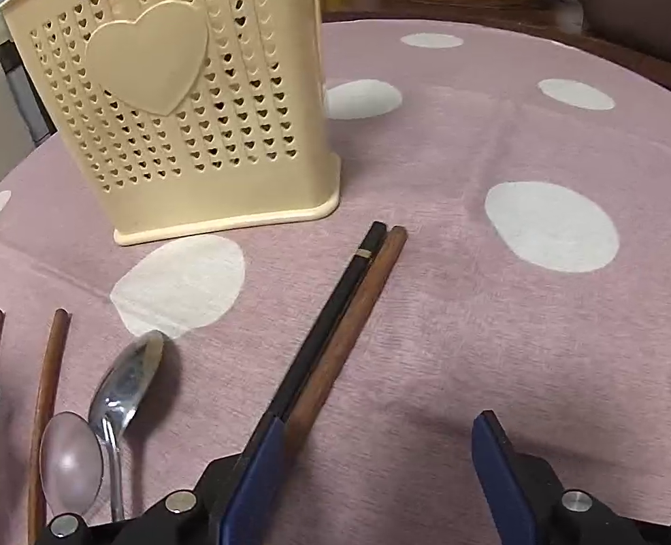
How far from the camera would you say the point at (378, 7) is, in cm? 58.9
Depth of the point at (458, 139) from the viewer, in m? 0.245
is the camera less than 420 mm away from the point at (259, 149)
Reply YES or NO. YES
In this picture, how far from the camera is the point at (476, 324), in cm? 15.0
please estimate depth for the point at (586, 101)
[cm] 28.4
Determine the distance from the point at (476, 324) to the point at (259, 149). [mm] 118
